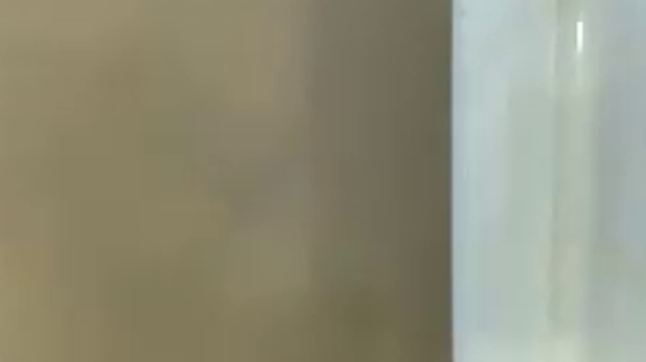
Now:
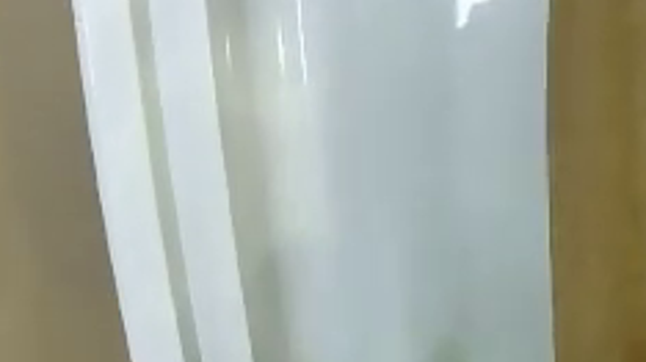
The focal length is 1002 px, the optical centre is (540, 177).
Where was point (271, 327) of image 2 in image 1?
[555, 260]
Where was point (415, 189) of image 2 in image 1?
out of view
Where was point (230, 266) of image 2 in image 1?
[542, 210]
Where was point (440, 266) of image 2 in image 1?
out of view
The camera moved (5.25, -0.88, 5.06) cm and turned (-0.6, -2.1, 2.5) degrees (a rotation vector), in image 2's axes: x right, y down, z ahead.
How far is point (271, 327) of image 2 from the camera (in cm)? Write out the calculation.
Same point in image 1: (555, 260)
Lens distortion: too large to triangulate
Estimated depth ≈ 15.0 cm
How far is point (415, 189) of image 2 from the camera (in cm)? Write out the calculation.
Same point in image 1: out of view, so can't triangulate
Estimated depth ≈ 15.3 cm
